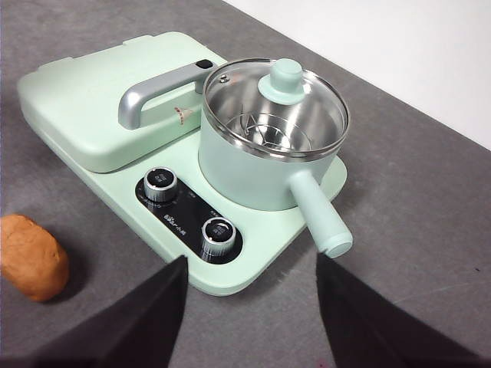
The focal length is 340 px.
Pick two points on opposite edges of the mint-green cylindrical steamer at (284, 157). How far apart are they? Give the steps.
Actual size ≈ 14.8 cm
Edges: (199, 161), (334, 156)
Size in the image = √((334 − 199)² + (161 − 156)²) = 135 px
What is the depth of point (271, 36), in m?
0.755
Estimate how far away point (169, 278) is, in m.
0.101
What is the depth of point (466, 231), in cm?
49.0
